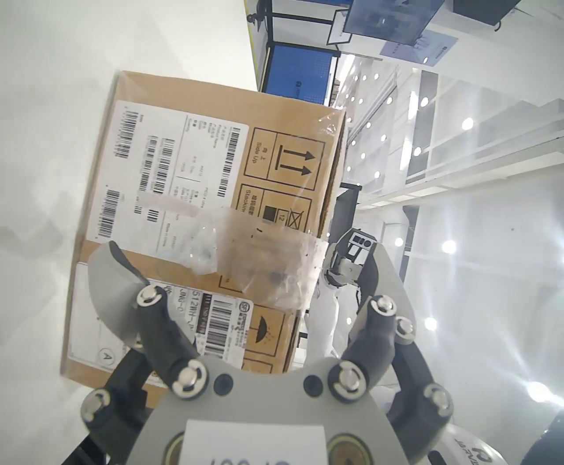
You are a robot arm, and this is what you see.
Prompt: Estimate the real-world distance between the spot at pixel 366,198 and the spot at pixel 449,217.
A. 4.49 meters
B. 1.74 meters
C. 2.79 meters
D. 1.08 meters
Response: B

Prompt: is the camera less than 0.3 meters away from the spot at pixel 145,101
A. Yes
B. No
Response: A

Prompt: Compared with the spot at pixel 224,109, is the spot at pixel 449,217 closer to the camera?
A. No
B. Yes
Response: A

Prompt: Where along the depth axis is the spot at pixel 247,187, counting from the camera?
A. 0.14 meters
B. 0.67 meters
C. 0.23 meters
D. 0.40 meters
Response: A

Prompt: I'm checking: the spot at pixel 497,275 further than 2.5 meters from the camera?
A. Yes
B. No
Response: A

